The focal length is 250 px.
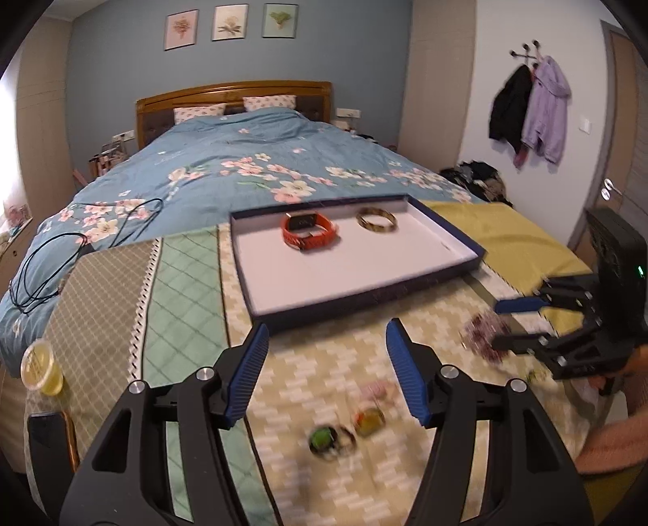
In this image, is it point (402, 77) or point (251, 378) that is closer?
point (251, 378)

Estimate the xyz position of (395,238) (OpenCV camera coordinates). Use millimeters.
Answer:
(97, -31, 345)

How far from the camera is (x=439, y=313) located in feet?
0.77

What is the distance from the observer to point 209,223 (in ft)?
1.53

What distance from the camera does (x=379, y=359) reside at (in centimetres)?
19.1

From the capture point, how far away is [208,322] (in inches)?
8.05

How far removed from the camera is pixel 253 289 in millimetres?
245

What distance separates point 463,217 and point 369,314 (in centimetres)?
33.6

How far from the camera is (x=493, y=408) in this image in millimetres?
58

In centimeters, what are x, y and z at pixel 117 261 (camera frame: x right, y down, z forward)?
(-28.6, 0.2, 25.2)

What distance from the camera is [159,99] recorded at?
145.0 cm

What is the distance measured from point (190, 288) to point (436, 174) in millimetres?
1090

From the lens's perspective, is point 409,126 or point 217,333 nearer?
point 217,333

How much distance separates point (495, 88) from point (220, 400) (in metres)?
2.21

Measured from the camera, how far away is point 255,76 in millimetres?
1709

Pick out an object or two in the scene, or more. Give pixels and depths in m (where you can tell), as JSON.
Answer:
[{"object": "phone", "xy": [51, 441]}, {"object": "yellow cup", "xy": [40, 365]}, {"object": "bed", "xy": [283, 384], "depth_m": 0.167}, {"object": "gold bangle", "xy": [376, 220]}, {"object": "dark blue tray", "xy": [364, 299], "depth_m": 0.222}, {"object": "orange watch", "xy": [310, 233]}]

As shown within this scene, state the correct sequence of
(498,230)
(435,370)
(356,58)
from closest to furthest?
1. (435,370)
2. (498,230)
3. (356,58)

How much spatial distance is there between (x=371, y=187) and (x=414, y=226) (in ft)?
1.31
